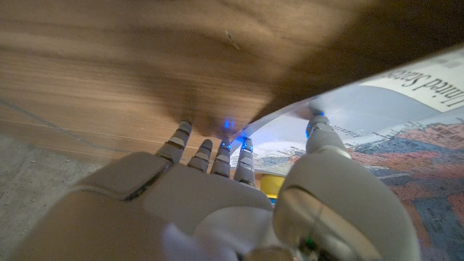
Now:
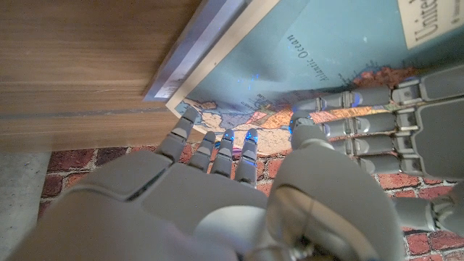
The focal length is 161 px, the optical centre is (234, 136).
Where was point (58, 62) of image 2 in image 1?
[157, 135]
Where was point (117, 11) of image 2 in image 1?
[210, 124]
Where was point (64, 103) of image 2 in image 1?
[143, 149]
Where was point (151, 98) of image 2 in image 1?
hidden
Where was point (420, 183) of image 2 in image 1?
out of view
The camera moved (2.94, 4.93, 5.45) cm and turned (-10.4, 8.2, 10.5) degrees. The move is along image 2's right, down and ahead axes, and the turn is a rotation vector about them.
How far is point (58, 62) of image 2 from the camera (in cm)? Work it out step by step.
In image 1: (157, 135)
Lens distortion: small, but non-square pixels can throw off triangulation
Depth by eye ≈ 16.1 cm
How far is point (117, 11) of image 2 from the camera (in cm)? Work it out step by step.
In image 1: (210, 124)
Lens distortion: small, but non-square pixels can throw off triangulation
Depth by eye ≈ 12.1 cm
